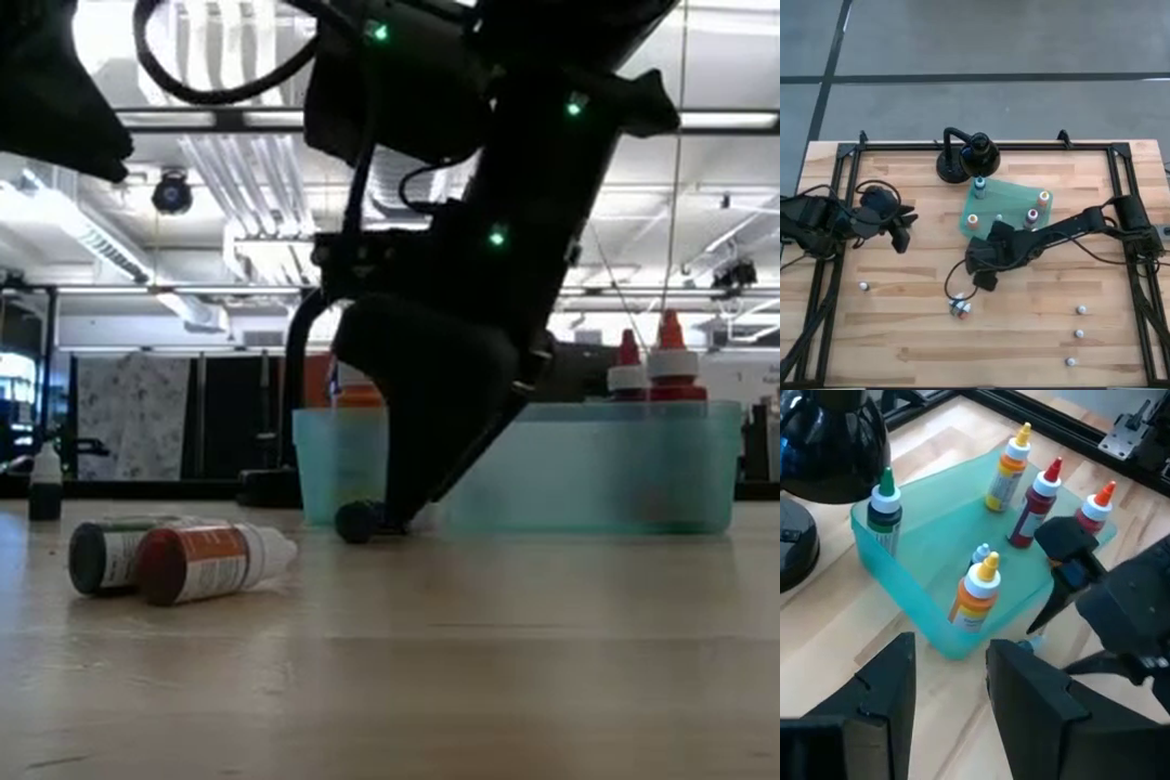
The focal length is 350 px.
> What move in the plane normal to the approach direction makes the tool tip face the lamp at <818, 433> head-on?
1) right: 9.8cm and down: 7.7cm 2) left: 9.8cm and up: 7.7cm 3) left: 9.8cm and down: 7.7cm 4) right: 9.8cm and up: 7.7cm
2
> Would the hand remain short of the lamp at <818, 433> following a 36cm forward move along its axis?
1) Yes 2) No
2
